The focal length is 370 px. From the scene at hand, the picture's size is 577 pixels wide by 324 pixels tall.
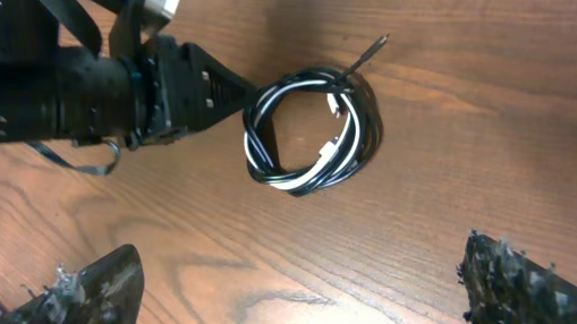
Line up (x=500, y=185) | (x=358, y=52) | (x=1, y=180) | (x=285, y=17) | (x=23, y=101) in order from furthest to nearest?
1. (x=1, y=180)
2. (x=285, y=17)
3. (x=358, y=52)
4. (x=500, y=185)
5. (x=23, y=101)

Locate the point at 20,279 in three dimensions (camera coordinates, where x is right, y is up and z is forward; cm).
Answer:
(-37.4, -16.4, 52.1)

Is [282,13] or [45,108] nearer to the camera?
[45,108]

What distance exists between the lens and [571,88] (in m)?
0.256

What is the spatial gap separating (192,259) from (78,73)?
0.746ft

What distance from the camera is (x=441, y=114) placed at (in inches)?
11.67

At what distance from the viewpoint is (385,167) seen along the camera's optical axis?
0.309 m

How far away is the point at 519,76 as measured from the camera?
0.274 meters

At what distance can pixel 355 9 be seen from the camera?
359 mm

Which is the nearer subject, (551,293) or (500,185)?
(551,293)

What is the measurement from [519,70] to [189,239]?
13.39 inches

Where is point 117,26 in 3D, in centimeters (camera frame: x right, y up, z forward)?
(-12.8, 10.1, 27.0)

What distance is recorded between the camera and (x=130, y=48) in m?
0.258

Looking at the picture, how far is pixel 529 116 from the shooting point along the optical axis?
0.872 ft

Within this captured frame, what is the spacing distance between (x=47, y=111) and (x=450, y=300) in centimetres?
28.9

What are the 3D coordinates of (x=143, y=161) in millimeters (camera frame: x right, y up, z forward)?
(-179, 1, 455)

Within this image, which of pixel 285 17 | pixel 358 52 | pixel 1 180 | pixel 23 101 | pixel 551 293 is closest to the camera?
pixel 551 293

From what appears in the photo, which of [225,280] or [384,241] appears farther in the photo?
[225,280]

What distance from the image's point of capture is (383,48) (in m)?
0.335

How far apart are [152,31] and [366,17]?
0.654 ft

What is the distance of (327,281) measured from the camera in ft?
1.020

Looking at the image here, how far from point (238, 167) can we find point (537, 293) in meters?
0.329

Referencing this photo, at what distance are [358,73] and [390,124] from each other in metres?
0.061
